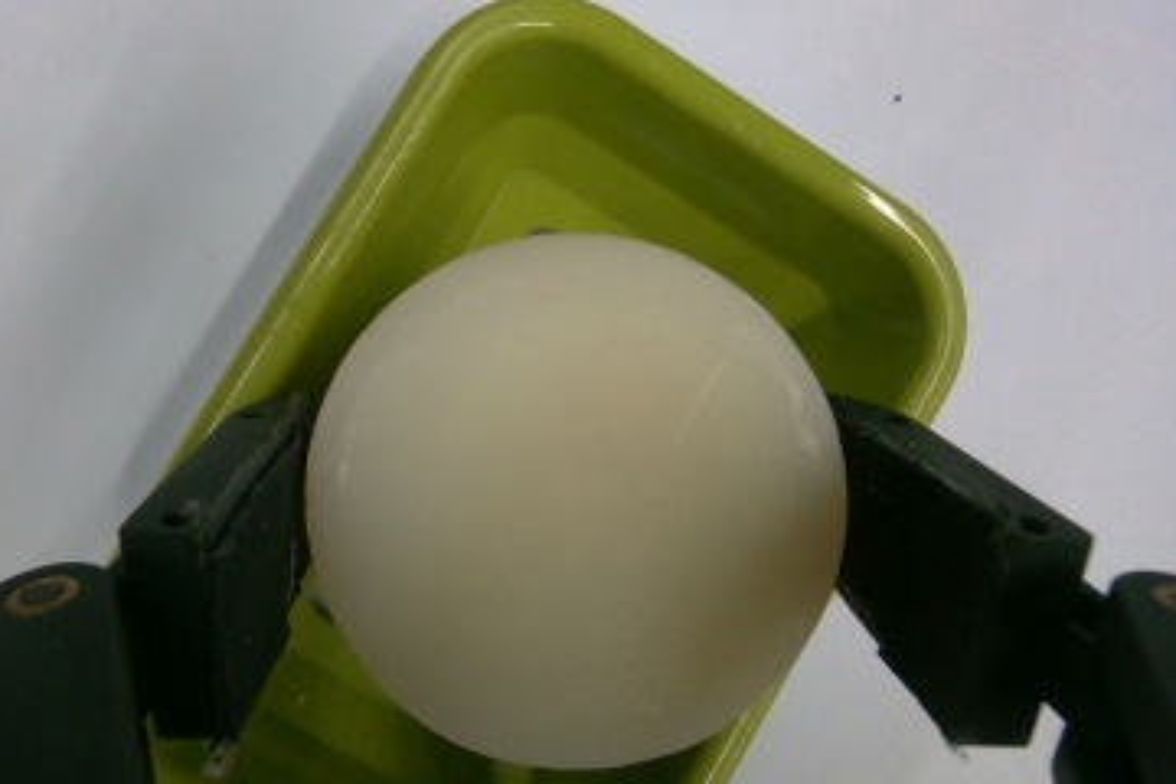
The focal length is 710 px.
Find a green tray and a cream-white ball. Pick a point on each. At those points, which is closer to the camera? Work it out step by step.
Green tray: at (560, 129), depth ≈ 12.0 cm
Cream-white ball: at (579, 475), depth ≈ 7.5 cm
Depths: 7.5 < 12.0
Closer: cream-white ball
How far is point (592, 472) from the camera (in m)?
0.075
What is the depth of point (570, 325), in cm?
7.4
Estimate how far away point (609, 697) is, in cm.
7.8
